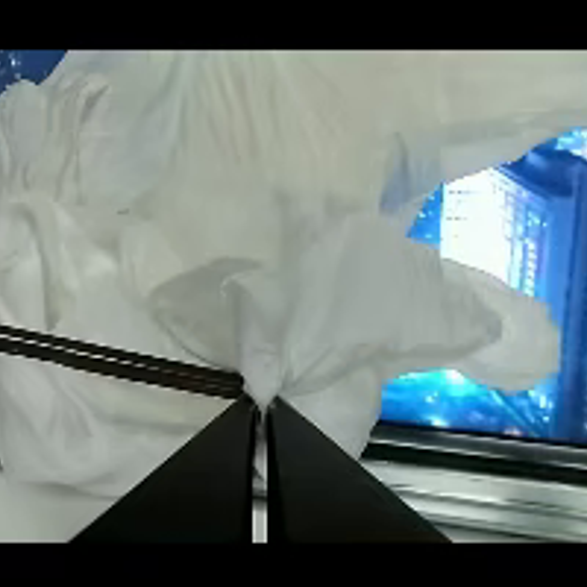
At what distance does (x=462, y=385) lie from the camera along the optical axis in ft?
1.456

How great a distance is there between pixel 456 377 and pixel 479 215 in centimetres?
10.4

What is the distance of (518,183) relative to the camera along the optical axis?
1.374 feet

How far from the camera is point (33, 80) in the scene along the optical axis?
47.4 cm

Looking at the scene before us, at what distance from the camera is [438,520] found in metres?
0.454

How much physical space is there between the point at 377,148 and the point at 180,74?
0.447ft

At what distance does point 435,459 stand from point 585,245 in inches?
6.47

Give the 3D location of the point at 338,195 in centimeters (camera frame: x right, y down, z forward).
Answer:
(2.8, -6.1, 42.5)

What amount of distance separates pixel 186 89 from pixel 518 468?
1.071 ft

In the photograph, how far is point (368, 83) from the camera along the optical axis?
410 mm

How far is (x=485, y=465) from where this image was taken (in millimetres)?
446

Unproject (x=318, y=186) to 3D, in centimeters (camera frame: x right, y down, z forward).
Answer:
(1.5, -6.7, 42.5)

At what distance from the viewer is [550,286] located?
42.4cm

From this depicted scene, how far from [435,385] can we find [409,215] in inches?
4.44

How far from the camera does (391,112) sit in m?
0.411

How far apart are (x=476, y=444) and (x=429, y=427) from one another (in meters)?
0.032

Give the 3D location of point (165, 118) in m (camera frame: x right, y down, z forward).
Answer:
(-0.084, -0.114, 0.445)

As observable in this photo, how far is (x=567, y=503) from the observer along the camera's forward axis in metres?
0.438
